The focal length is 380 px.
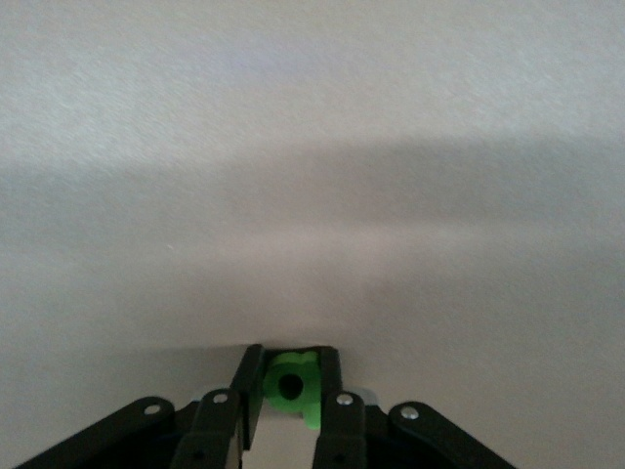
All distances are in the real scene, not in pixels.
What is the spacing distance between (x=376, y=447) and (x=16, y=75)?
0.169 metres

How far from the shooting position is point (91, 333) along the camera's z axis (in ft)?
0.501

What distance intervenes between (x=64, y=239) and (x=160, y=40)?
82 millimetres

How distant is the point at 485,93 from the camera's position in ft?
0.435

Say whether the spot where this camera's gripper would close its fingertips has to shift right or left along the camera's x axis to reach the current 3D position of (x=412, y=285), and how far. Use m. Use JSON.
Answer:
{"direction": "right", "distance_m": 0.049}

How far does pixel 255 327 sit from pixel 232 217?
0.046 m

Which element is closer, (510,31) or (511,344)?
(510,31)

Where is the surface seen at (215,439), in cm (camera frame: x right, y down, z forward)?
(-2.4, 4.9, 9.1)

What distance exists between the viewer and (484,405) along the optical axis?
162mm

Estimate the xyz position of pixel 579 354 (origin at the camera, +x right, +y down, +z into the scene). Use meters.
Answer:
(0.110, 0.048, 0.157)

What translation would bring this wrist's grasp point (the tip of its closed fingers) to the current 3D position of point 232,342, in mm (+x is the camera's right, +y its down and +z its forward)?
(-23, -20, -10)

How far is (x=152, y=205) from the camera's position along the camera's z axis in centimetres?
14.1

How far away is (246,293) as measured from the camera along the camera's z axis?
149 millimetres

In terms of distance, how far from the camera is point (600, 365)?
15.8 centimetres

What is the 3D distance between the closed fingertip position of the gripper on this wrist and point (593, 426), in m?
0.134

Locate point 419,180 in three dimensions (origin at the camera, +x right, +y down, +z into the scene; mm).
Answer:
(38, -22, 139)

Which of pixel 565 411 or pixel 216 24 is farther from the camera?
pixel 565 411

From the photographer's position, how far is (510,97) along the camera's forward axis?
133 mm

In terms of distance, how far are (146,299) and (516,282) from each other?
146mm

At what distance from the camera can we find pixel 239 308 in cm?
15.1

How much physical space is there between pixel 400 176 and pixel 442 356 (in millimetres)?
77

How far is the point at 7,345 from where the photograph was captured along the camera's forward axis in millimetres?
153

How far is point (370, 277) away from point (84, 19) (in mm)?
135

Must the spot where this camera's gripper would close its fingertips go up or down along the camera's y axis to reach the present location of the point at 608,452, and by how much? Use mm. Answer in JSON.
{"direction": "down", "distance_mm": 33}
